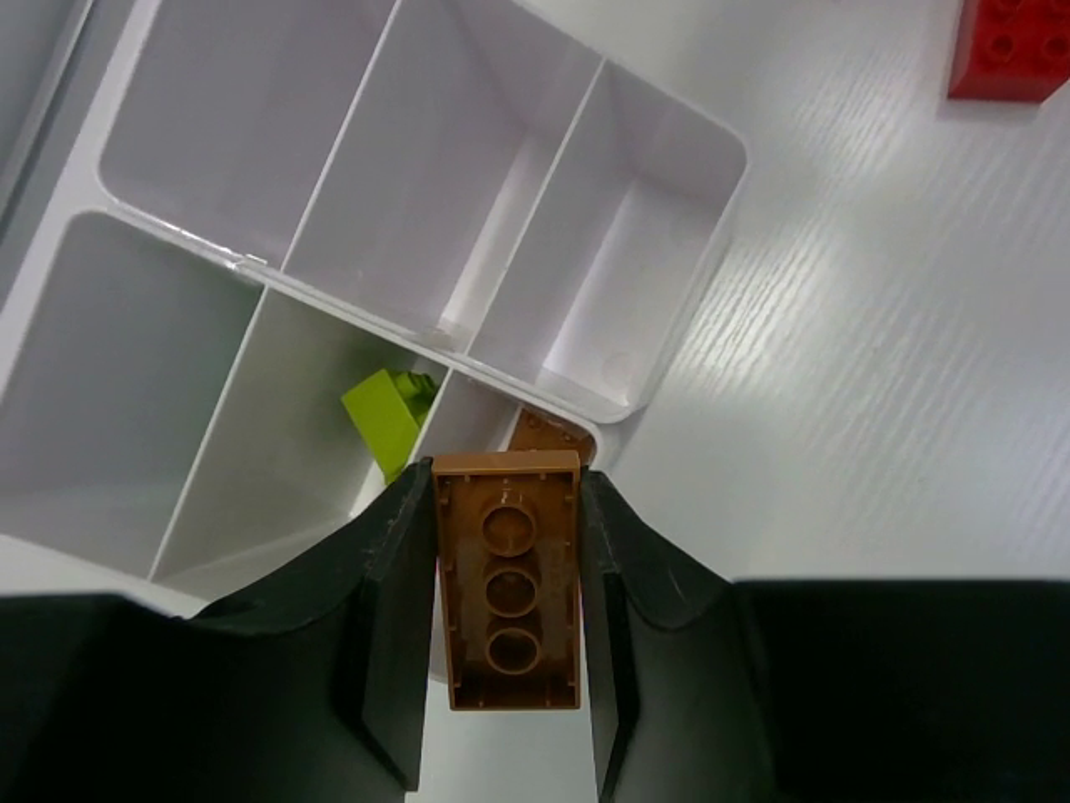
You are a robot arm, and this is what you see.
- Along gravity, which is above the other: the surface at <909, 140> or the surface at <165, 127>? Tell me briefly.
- The surface at <165, 127> is higher.
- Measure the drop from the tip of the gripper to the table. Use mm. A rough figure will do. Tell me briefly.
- The tips are 124 mm up.
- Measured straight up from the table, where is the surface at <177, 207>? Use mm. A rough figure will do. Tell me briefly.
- Its height is 112 mm.
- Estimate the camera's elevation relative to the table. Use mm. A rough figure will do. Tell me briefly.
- It's 268 mm up.
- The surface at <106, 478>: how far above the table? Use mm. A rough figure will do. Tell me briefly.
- Its height is 96 mm.
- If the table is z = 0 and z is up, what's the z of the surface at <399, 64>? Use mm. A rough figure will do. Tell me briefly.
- It's 104 mm up.
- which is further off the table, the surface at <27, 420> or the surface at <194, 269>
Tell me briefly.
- The surface at <27, 420> is higher.
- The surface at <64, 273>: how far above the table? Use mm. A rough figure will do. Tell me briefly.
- It's 130 mm up.
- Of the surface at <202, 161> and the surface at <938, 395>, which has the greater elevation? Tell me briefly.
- It's the surface at <202, 161>.
